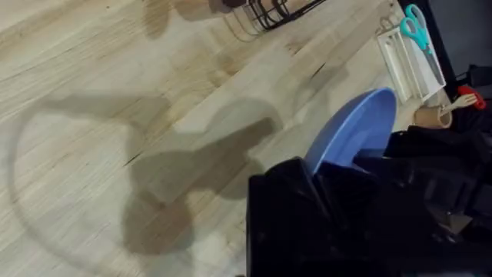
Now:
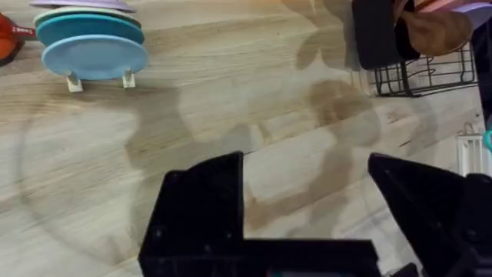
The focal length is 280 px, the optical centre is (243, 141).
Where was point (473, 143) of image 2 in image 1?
[393, 37]
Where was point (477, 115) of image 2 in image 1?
[391, 4]
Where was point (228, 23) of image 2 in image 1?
[32, 20]
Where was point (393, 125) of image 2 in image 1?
[299, 55]
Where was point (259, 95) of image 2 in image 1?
[116, 90]
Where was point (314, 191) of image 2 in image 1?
[232, 164]
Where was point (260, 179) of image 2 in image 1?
[161, 180]
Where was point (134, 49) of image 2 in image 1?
out of view
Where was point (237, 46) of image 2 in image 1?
[59, 43]
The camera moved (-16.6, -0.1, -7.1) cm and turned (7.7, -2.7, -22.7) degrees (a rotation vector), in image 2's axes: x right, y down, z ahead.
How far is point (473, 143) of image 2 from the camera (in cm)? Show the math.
Match in image 1: (393, 37)
Lens distortion: small
With the camera's turn undone = (393, 37) rotated by (-7.7, 2.7, 22.7) degrees = (428, 142)
Disparity in x = 428 − 473 = -45 px
Pixels from centre = 428 − 243 = 185 px
Depth = (focal length × move right − pixels from centre × move ahead) / disparity = (280 × (-16.6) − 185 × (-7.1)) / (-45) = (-4648 − (-1313.5)) / (-45) = -3334.5 / (-45) = 74.1 cm
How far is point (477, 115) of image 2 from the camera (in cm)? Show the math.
Match in image 1: (391, 4)
Lens distortion: small
With the camera's turn undone = (391, 4) rotated by (-7.7, 2.7, 22.7) degrees = (436, 112)
Disparity in x = 436 − 477 = -41 px
Pixels from centre = 436 − 243 = 193 px
Depth = (focal length × move right − pixels from centre × move ahead) / disparity = (280 × (-16.6) − 193 × (-7.1)) / (-41) = (-4648 − (-1370.3)) / (-41) = -3277.7 / (-41) = 79.9 cm
